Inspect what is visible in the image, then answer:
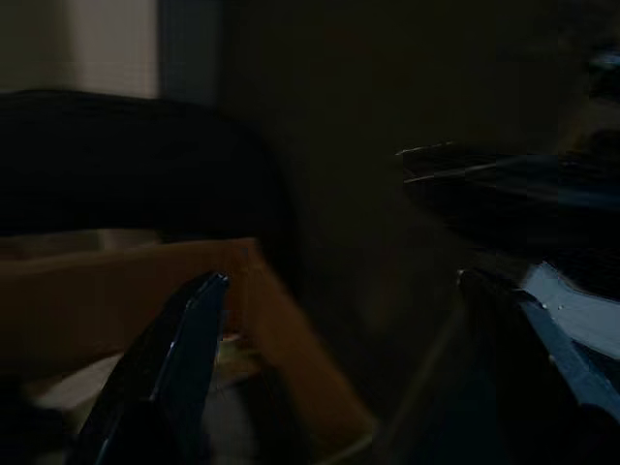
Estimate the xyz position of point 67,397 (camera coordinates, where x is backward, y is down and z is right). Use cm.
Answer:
(-49.0, 21.2, -31.3)

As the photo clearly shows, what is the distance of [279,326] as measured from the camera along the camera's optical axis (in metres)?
0.545

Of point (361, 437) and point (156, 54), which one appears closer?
point (361, 437)

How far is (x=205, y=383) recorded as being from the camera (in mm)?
89

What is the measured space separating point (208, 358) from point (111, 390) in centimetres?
2.6

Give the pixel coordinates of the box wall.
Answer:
(117, 301)

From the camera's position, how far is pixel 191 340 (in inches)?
3.28

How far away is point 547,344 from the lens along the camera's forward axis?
2.92 inches

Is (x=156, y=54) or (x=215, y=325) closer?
(x=215, y=325)

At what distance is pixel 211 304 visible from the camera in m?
0.097

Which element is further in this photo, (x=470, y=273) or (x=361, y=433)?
(x=361, y=433)

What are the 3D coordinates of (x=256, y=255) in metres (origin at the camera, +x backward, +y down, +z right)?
(-0.560, 0.037, -0.086)

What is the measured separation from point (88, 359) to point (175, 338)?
1.807 ft

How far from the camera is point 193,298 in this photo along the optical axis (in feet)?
0.293

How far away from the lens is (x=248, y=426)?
44.3 centimetres

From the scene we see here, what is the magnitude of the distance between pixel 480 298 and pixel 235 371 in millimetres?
525

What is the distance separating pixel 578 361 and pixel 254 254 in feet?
1.665

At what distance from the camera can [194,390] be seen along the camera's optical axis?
82 mm
